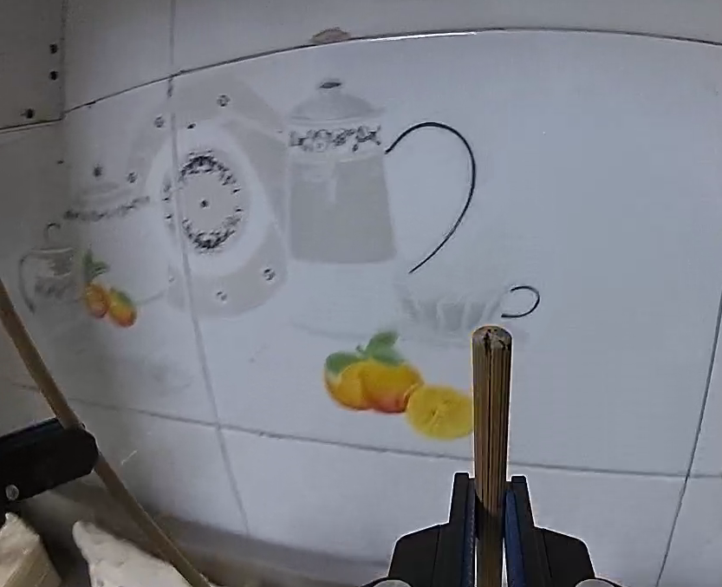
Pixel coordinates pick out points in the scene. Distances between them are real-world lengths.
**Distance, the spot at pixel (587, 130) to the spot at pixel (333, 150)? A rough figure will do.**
14 cm

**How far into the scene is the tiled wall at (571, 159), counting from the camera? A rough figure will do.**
25 cm

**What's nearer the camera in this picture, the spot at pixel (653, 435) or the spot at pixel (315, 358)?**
the spot at pixel (653, 435)

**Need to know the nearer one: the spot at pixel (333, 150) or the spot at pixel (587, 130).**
the spot at pixel (587, 130)

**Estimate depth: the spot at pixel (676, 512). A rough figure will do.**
27 cm

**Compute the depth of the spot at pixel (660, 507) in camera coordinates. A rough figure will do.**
28 cm

